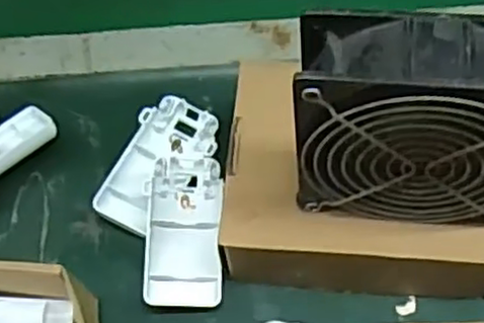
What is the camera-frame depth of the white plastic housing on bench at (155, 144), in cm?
45.9
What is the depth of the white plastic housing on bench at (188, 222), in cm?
43.8
